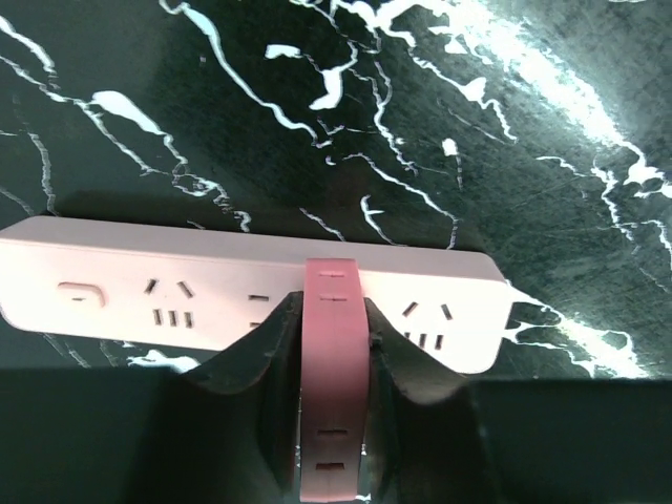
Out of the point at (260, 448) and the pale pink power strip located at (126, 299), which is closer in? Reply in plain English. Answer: Measured from the camera, the closer of the point at (260, 448) and the pale pink power strip located at (126, 299) is the point at (260, 448).
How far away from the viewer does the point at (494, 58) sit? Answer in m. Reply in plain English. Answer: In this image, the depth of the point at (494, 58) is roughly 0.136 m.
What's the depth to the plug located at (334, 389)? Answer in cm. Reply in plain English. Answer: Looking through the camera, the plug located at (334, 389) is about 9.7 cm away.
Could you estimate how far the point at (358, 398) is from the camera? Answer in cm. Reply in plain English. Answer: The point at (358, 398) is at a depth of 9.8 cm.
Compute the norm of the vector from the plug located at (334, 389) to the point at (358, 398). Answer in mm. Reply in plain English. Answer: Measured point to point, the plug located at (334, 389) and the point at (358, 398) are 7 mm apart.
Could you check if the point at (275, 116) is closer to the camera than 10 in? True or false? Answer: True
